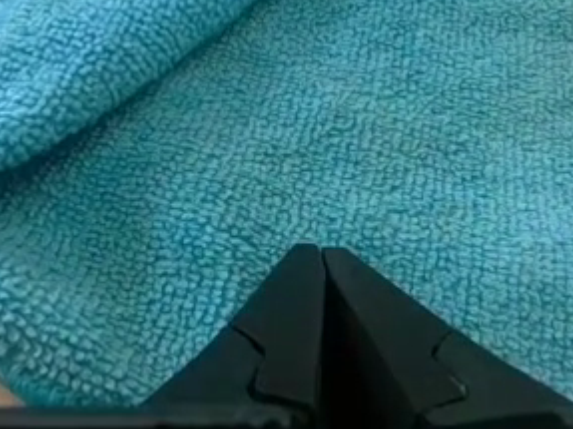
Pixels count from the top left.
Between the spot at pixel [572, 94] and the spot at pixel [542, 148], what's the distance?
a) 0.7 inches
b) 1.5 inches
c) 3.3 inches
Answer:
a
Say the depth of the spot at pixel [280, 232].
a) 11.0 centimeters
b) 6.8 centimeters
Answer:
a
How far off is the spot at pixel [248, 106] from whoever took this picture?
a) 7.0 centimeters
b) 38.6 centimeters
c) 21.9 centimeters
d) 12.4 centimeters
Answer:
d
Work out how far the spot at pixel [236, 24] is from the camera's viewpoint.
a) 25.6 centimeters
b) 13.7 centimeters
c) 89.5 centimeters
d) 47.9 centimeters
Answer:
b
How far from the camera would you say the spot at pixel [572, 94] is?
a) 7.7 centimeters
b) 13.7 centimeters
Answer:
b
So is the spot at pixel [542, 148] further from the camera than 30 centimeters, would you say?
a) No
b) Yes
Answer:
a
